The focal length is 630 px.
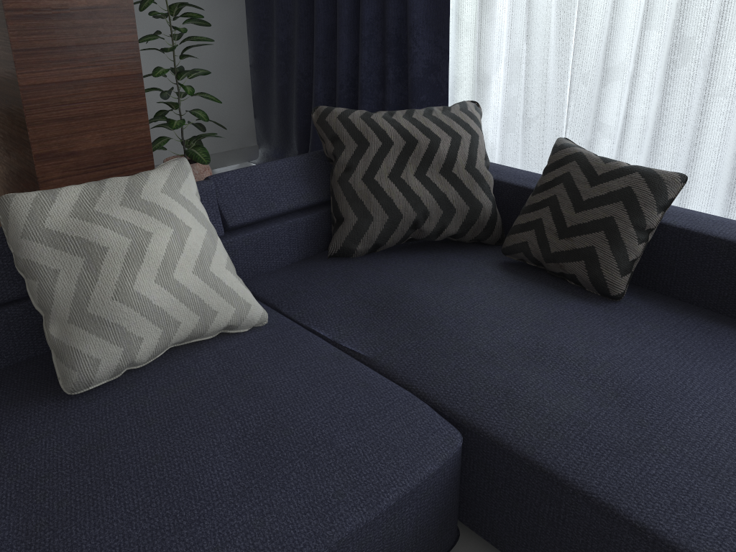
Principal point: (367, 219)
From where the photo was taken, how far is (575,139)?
2601 mm

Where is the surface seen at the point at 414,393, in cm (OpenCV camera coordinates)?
(10, 38, 137)

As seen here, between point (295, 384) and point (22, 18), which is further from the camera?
point (22, 18)

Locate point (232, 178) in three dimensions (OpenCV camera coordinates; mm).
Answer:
(-398, -120, 1865)

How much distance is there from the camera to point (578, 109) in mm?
2557

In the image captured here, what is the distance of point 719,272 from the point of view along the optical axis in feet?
5.45

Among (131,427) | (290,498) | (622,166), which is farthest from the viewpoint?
(622,166)

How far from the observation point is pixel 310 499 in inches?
42.7

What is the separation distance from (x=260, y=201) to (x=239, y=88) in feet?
7.64

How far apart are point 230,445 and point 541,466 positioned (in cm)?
58

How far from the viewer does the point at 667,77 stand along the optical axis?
7.32ft

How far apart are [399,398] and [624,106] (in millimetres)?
1609

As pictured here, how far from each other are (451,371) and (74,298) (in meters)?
0.82

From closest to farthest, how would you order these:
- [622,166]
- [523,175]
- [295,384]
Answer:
[295,384], [622,166], [523,175]

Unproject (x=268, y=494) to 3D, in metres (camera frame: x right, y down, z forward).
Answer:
(-0.17, 0.47, 1.08)

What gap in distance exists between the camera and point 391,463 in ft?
3.83

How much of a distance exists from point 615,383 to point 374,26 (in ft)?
7.51

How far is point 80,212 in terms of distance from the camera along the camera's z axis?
1.41 metres

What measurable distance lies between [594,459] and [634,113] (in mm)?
1599

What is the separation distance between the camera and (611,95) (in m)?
2.42

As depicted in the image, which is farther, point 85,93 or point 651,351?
point 85,93

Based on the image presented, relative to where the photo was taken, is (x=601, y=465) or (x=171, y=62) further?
(x=171, y=62)

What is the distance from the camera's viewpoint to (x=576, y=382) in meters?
1.35
